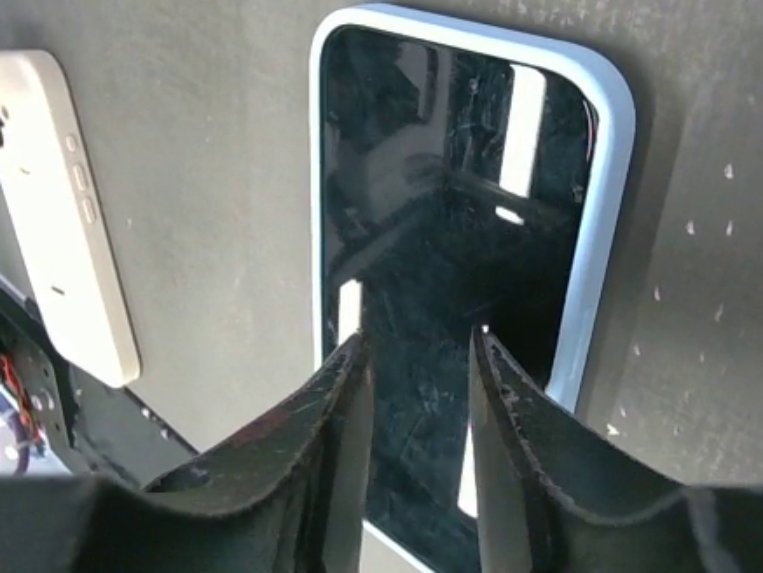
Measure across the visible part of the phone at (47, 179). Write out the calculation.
Real size ≈ 15.1 cm
Opposite edges: (8, 51), (111, 385)
Size in pixels = √((111 − 8)² + (385 − 51)²) = 350 px
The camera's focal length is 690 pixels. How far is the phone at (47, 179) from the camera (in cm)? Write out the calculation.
Distance = focal length × real size / size in pixels = 690 × 15.1 / 350 = 29.8 cm
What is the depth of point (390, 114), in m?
0.15
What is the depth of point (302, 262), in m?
0.21
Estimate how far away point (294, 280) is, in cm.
21.2
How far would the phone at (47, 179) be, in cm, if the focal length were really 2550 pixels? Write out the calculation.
Distance = focal length × real size / size in pixels = 2550 × 15.1 / 350 = 110.0 cm
